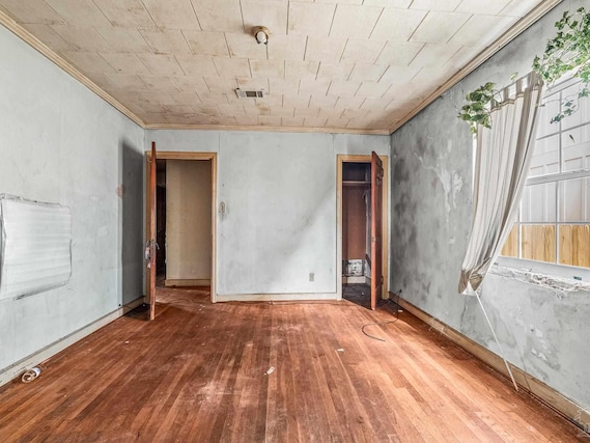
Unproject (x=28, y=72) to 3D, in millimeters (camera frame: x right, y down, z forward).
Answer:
(-2129, -1193, 2447)

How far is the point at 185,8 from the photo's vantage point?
2076 millimetres

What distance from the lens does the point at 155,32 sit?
7.65 feet

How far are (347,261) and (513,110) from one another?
405 cm

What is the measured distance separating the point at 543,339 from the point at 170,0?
3353 mm

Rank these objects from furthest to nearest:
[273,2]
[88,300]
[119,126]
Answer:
1. [119,126]
2. [88,300]
3. [273,2]

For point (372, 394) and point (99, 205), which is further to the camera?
point (99, 205)

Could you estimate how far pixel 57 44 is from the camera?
2.51 meters

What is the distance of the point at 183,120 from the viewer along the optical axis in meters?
4.37

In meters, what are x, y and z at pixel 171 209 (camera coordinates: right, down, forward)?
(-2.35, -0.24, 5.79)

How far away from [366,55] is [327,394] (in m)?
2.73

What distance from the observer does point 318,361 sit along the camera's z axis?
2.61 metres

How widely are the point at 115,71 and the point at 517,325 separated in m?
4.11

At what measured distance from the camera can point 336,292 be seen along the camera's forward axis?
4.66 m

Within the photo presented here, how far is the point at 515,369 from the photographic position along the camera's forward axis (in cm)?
220

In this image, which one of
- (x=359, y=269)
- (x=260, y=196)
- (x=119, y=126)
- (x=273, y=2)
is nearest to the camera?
(x=273, y=2)

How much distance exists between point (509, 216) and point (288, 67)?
2248 mm

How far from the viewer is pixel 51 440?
168 cm

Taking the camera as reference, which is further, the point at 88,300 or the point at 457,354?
the point at 88,300

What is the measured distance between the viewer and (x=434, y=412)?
6.21 ft

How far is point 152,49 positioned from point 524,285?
346 centimetres

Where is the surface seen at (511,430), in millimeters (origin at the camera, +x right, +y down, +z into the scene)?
(1255, 1207, 1714)

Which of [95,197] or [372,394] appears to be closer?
[372,394]
